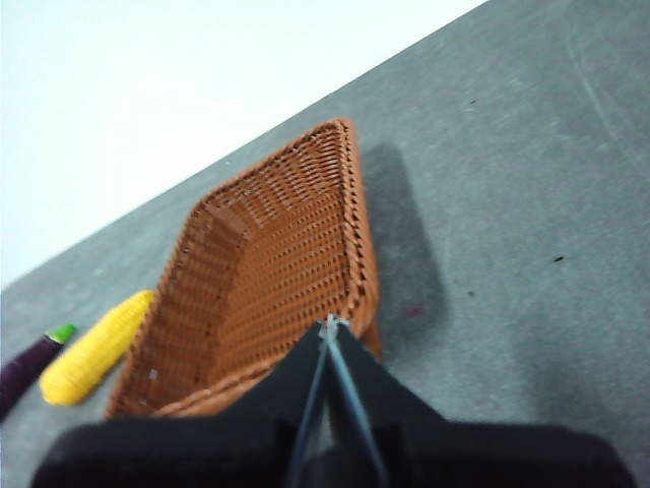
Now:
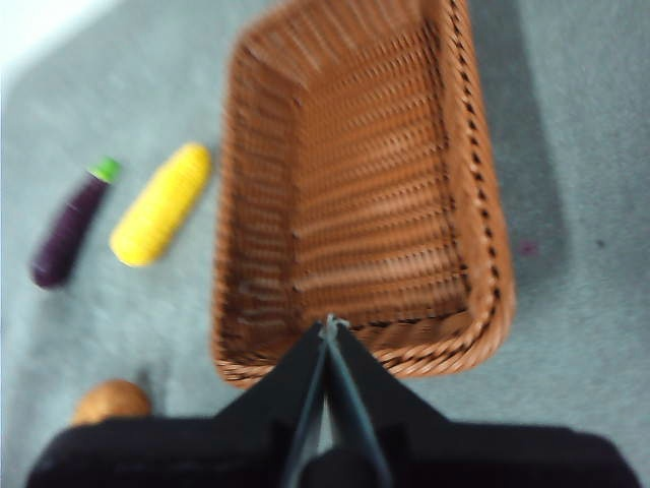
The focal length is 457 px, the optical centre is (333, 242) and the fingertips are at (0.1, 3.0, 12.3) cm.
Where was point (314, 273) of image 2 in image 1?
[230, 370]
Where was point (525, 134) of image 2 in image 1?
[410, 237]
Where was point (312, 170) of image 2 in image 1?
[243, 290]
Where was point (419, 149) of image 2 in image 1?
[331, 257]
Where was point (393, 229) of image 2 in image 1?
[304, 316]
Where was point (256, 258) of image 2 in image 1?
[175, 355]
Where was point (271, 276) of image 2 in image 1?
[187, 373]
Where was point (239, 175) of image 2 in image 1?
[174, 286]
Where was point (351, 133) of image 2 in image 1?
[280, 259]
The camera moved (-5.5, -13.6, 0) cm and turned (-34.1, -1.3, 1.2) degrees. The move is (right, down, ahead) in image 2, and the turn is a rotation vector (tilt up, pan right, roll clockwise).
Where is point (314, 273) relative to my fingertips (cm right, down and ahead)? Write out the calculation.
Same point in image 1: (230, 370)
Lens distortion: small
With the camera's turn undone = (230, 370) rotated by (34.1, 1.3, -1.2) degrees = (240, 92)
Parallax in y = 92 - 273 = -181 px
Pixels from centre = 92 - 242 = -150 px
Depth = (focal length * move down - pixels from centre * move ahead) / parallax = (457 * (-13.6) - (-150) * 0) / (-181) = (-6215.2 - 0) / (-181) = -6215.2 / (-181) = 34.3 cm
Right of the camera = (x - centre x) * depth / focal length = (314 - 333) * 34.3 / 457 = -1.4 cm
Down from the camera = (y - centre y) * depth / focal length = (273 - 242) * 34.3 / 457 = 2.3 cm
Offset = (right, down, depth) - fingertips = (-1.4, 2.3, 34.3) - (0.1, 3.0, 12.3) = (-1.5, -0.7, 22.0) cm
Is that point where the fingertips would close? no
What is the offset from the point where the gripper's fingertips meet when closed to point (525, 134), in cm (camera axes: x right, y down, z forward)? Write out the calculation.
Same point in image 1: (410, 237)
Lens distortion: small
With the camera's turn undone = (410, 237) rotated by (34.1, 1.3, -1.2) degrees = (436, -78)
Parallax in y = -78 - 134 = -212 px
Pixels from centre = -78 - 242 = -320 px
Depth = (focal length * move down - pixels from centre * move ahead) / parallax = (457 * (-13.6) - (-320) * 0) / (-212) = (-6215.2 - 0) / (-212) = -6215.2 / (-212) = 29.3 cm
Right of the camera = (x - centre x) * depth / focal length = (525 - 333) * 29.3 / 457 = 12.3 cm
Down from the camera = (y - centre y) * depth / focal length = (134 - 242) * 29.3 / 457 = -6.9 cm
Offset = (right, down, depth) - fingertips = (12.3, -6.9, 29.3) - (0.1, 3.0, 12.3) = (12.2, -9.9, 17.0) cm
Is that point where the fingertips would close? no
